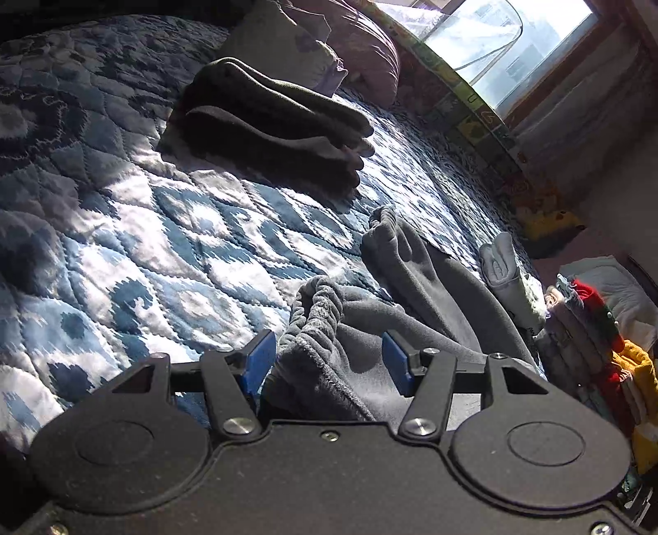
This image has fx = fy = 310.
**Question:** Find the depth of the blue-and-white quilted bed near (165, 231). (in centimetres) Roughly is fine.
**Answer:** roughly 19 cm

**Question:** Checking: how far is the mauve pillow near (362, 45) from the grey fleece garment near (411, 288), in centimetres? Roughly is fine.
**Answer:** roughly 111 cm

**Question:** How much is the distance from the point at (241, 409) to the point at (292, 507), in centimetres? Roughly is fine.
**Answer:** roughly 3 cm

